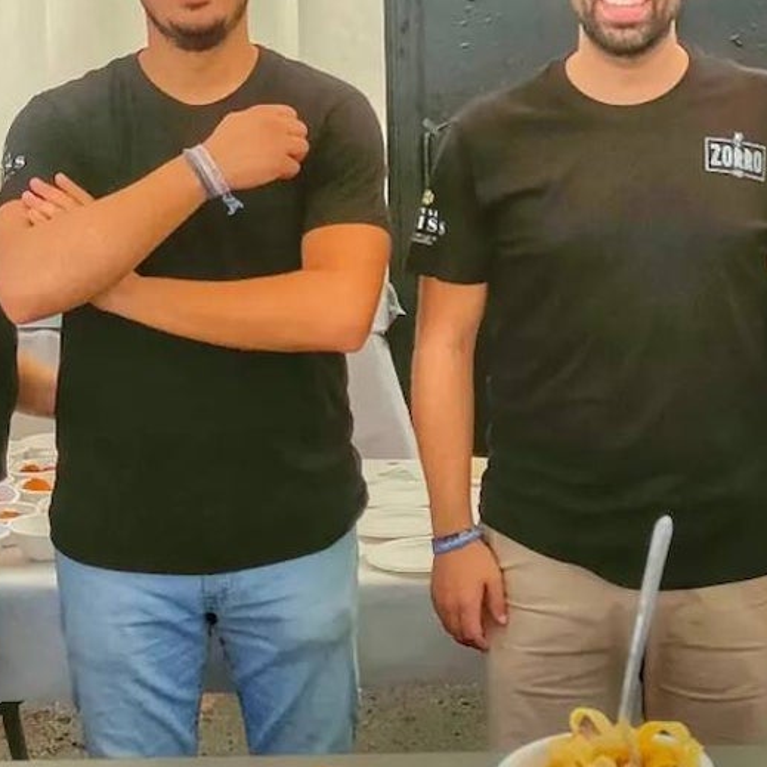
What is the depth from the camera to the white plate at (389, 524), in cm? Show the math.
Edge pixels: (357, 525), (430, 524)
True size parallel to the image plane ≈ 8.4 cm
Size in the image = √((430 − 357)² + (525 − 524)²) = 73 px
Focal length ≈ 1590 px
Distance from the camera = focal length × true size ÷ size in the image = 1590 × 8.4 ÷ 73 = 183.0 cm
